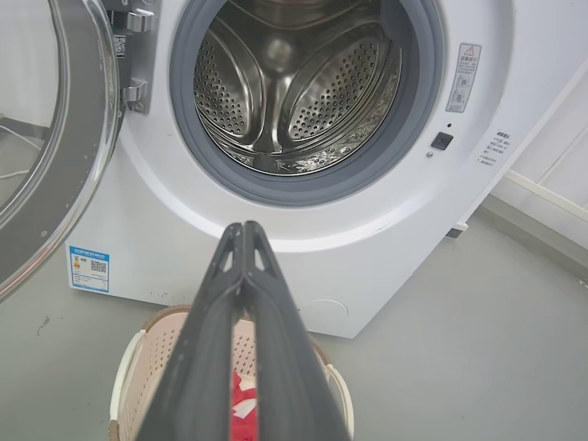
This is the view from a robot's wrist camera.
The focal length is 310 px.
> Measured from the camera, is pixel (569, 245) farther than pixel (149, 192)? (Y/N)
Y
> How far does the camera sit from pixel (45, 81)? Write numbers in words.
twenty-one centimetres
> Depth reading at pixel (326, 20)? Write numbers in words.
sixty-eight centimetres
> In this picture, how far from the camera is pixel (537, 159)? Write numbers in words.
one hundred seventy-two centimetres
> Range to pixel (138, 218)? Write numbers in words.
forty-six centimetres
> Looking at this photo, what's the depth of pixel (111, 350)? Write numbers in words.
fifty-one centimetres
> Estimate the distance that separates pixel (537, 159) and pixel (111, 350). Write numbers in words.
two hundred seven centimetres
